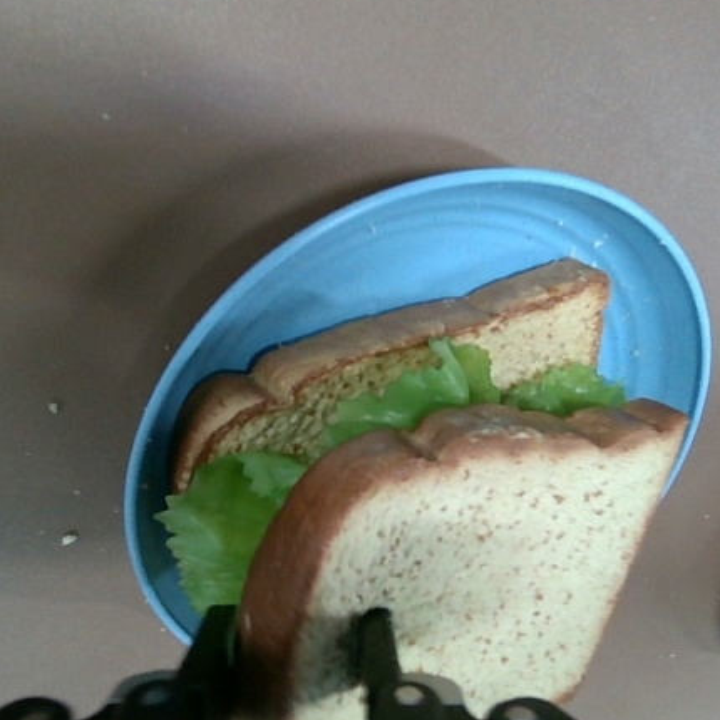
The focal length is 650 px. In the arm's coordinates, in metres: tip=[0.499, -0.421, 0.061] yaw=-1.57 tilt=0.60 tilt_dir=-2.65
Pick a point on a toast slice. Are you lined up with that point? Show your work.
Toast slice: pixel (493, 523)
Spot straight below the gripper: (299, 642)
Error right in the image ≈ 0.049 m
Error up in the image ≈ 0.030 m
Image right, in the arm's axes = (cos(yaw), sin(yaw)) = (cos(-1.57), sin(-1.57)) = (0.001, -1.000)
Image up, in the arm's axes = (-sin(yaw), cos(yaw)) = (1.000, 0.001)
Move = error right * image right + error up * image up = 0.049 * (0.001, -1.000) + 0.030 * (1.000, 0.001) = (0.030, -0.049) m
New position = tip + move = (0.499, -0.421) + (0.030, -0.049) = (0.529, -0.470) m
Distance to move = sqrt(0.030^2 + (-0.049)^2) = 0.057 m
Lined up (within 0.02 m)? 0.057 >= 0.02, so no
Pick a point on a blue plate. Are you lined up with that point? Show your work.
Blue plate: pixel (444, 235)
Spot straight below the gripper: (299, 642)
Error right in the image ≈ 0.064 m
Error up in the image ≈ 0.077 m
Image right, in the arm's axes = (cos(yaw), sin(yaw)) = (cos(-1.57), sin(-1.57)) = (0.001, -1.000)
Image up, in the arm's axes = (-sin(yaw), cos(yaw)) = (1.000, 0.001)
Move = error right * image right + error up * image up = 0.064 * (0.001, -1.000) + 0.077 * (1.000, 0.001) = (0.077, -0.064) m
New position = tip + move = (0.499, -0.421) + (0.077, -0.064) = (0.576, -0.485) m
Distance to move = sqrt(0.077^2 + (-0.064)^2) = 0.100 m
Lined up (within 0.02 m)? 0.100 >= 0.02, so no
